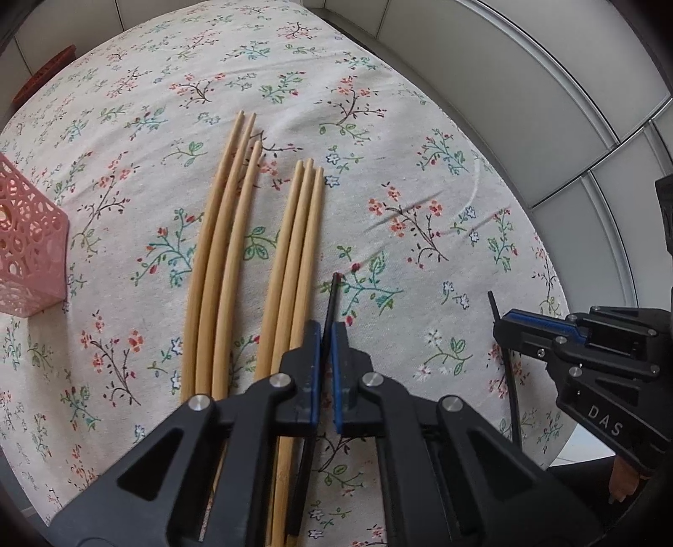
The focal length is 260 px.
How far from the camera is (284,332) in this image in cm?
11.9

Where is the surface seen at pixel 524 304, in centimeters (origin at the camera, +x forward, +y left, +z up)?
(14.5, -14.5, -2.9)

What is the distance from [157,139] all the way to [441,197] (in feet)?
0.690

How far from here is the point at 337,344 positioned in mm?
99

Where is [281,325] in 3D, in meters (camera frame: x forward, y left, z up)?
(0.120, 0.021, -0.029)

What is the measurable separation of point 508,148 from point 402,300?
60.2cm

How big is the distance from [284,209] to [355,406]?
4.25 inches

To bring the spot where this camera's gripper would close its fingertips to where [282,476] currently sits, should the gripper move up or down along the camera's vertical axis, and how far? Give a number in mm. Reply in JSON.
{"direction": "down", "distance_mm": 70}

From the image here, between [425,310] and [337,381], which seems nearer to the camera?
[337,381]

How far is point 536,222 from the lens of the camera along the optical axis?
0.475 meters

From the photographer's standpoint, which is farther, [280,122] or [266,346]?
[280,122]

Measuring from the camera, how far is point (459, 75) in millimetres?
468

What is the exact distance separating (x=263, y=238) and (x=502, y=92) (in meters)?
0.641

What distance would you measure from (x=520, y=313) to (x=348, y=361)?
116 millimetres

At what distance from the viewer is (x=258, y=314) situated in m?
0.124

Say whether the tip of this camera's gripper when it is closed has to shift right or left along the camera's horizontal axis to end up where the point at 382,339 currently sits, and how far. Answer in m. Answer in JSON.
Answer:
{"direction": "right", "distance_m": 0.030}

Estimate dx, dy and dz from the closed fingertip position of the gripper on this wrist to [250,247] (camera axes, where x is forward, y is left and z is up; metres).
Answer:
(0.001, 0.038, 0.044)

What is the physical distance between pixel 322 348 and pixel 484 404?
11.2 centimetres

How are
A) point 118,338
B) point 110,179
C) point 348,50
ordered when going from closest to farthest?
point 118,338 < point 110,179 < point 348,50

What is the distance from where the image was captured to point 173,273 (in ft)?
0.407

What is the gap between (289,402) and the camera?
7.3cm

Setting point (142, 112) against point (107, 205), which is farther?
point (142, 112)

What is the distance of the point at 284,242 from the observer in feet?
0.440

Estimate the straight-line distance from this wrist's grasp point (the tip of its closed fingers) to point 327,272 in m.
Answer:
0.031

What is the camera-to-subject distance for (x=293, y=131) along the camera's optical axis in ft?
0.517

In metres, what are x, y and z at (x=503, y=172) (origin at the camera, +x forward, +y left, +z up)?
(0.513, -0.455, 0.235)

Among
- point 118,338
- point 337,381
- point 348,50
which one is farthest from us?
point 348,50
